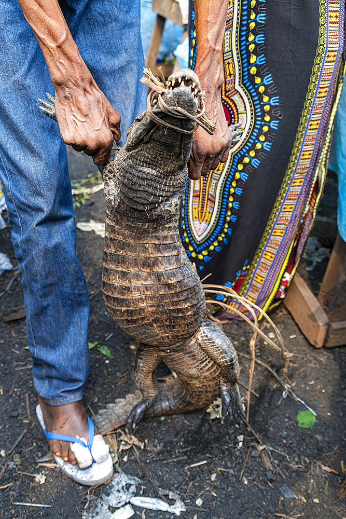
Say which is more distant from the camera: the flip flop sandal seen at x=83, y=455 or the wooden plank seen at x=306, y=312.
It's the wooden plank.

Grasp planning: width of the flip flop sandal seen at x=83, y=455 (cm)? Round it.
About 11 cm, judging by the image.

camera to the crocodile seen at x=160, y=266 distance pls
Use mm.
Its depth is about 887 mm.

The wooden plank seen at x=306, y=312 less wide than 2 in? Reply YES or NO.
NO

